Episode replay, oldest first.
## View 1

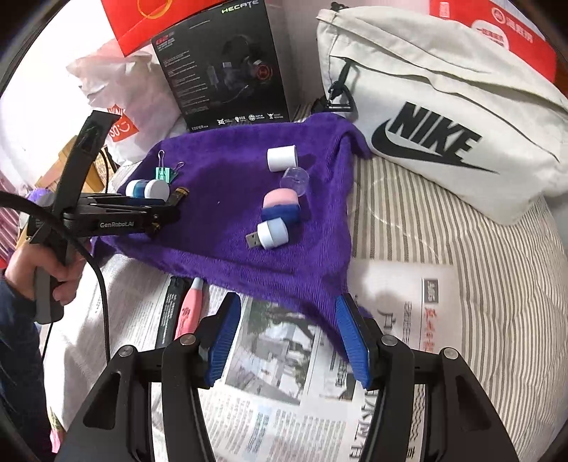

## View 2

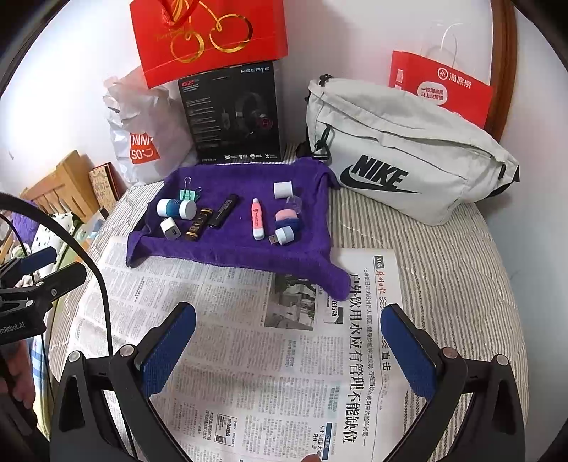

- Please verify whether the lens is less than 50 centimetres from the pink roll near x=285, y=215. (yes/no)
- Yes
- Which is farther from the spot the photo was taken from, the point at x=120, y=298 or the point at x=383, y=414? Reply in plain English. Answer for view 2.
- Of the two, the point at x=120, y=298 and the point at x=383, y=414, the farther is the point at x=120, y=298.
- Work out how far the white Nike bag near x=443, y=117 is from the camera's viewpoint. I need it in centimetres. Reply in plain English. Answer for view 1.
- Seen from the camera, the white Nike bag near x=443, y=117 lies at a depth of 13.8 centimetres.
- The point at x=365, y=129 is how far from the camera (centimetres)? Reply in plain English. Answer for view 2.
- The point at x=365, y=129 appears at a camera distance of 31.2 centimetres.
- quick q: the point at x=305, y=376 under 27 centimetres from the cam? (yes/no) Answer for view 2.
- Yes
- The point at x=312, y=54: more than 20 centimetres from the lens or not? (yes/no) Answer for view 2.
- Yes
